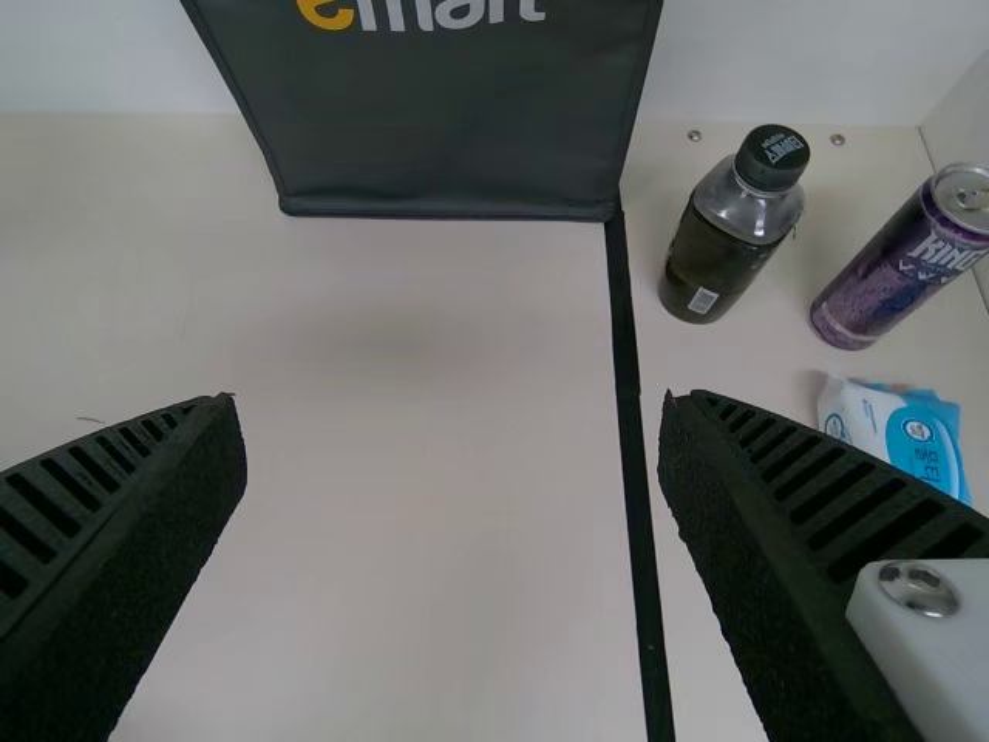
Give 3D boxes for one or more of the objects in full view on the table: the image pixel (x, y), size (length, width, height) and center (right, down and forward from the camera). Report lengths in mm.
plastic bottle: [736, 218], [62, 54, 166], [165, -90, 433] mm

